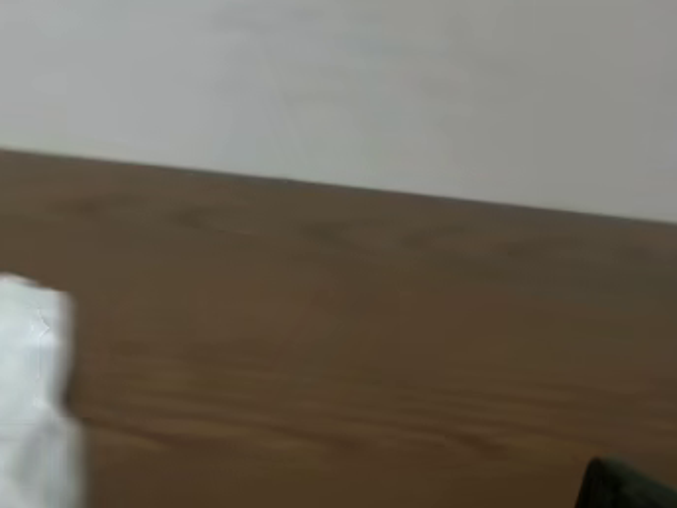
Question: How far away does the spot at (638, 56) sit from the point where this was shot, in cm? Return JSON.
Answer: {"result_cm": 67.1}

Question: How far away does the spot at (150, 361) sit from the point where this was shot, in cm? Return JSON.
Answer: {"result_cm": 36.5}

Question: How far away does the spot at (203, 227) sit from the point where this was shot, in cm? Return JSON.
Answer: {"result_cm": 51.7}

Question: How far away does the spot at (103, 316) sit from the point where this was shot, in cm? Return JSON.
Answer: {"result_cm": 38.9}

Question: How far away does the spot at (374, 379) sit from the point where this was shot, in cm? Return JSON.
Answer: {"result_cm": 40.5}

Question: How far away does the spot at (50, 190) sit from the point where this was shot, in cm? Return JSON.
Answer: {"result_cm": 51.0}

